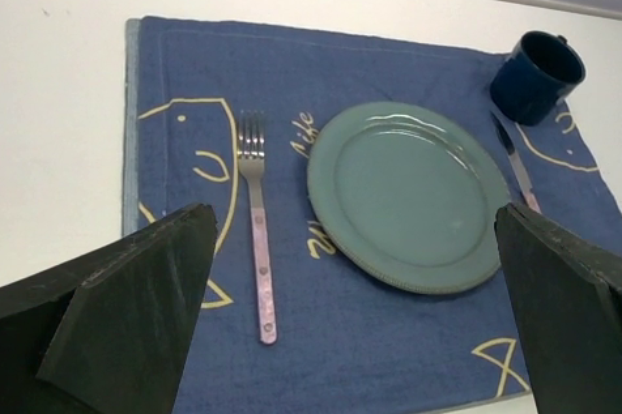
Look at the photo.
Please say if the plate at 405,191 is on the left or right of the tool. Right.
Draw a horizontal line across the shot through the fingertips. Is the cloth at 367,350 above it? No.
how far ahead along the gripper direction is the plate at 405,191 21.2 cm.
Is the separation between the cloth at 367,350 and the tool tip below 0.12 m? No.
